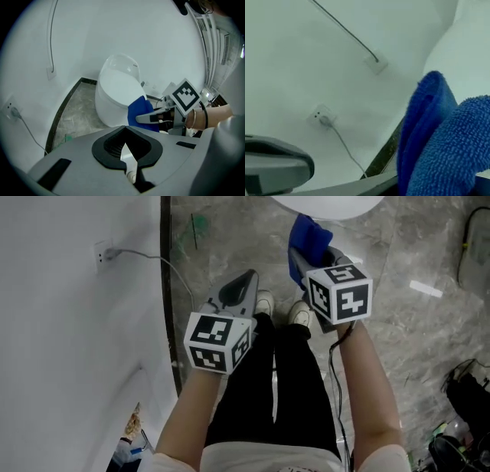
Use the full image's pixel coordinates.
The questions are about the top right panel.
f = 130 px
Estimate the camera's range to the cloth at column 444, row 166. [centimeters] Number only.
5.1
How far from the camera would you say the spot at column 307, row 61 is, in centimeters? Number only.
56.2
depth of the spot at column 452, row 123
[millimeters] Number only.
59
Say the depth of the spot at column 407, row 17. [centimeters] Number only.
71.6
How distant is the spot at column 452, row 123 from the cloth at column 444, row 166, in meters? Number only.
0.023
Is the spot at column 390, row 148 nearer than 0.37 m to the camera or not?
no
